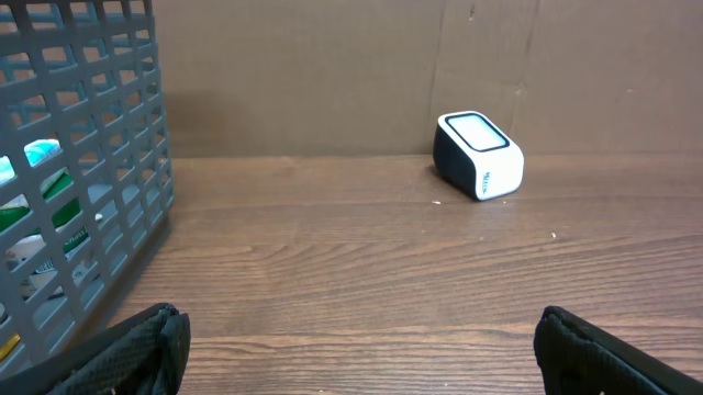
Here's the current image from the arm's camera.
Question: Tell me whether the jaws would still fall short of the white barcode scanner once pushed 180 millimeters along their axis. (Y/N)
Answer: Y.

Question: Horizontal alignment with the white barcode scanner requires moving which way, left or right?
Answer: Should be right.

